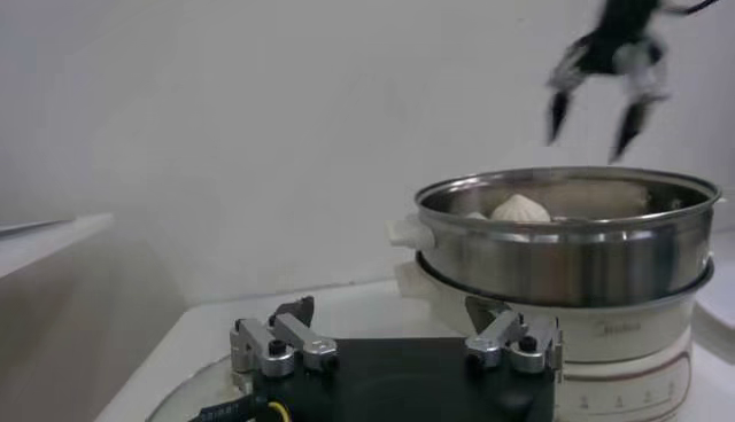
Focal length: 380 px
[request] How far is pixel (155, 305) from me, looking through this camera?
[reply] 73.3 cm
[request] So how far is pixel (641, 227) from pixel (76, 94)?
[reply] 80.6 cm
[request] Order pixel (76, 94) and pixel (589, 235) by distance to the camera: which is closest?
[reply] pixel (589, 235)
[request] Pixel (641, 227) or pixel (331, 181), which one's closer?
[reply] pixel (641, 227)
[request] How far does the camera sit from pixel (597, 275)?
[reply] 29.8 cm
